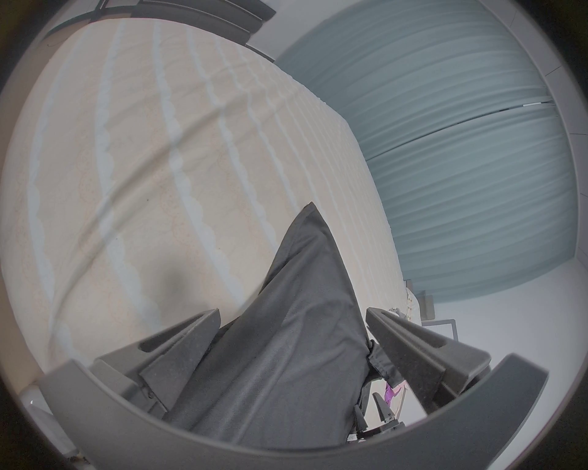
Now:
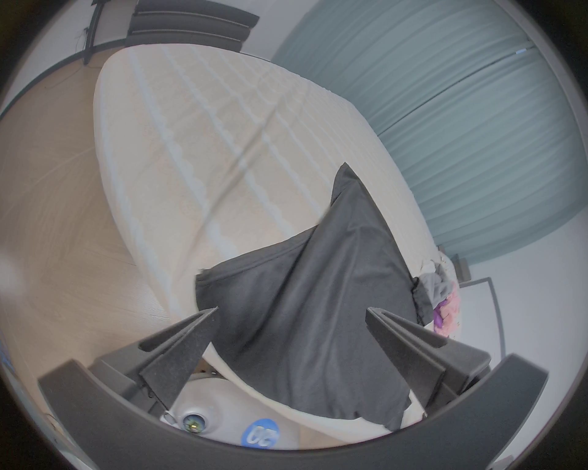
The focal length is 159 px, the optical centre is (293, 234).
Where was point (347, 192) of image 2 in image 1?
[301, 256]
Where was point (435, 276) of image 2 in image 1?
hidden
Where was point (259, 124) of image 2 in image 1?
[175, 137]
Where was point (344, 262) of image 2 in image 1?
[267, 369]
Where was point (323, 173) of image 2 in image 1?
[268, 222]
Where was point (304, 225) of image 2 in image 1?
hidden
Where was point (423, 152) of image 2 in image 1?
[409, 185]
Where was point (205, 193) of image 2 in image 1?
[55, 281]
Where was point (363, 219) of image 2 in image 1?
[317, 292]
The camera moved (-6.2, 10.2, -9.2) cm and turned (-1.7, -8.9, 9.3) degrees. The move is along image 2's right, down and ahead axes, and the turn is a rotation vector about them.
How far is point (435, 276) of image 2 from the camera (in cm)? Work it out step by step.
In image 1: hidden, so can't triangulate
Estimated depth ≈ 48.0 cm
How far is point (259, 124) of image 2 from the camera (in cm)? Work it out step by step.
In image 1: (175, 137)
Lens distortion: too large to triangulate
Estimated depth ≈ 23.5 cm
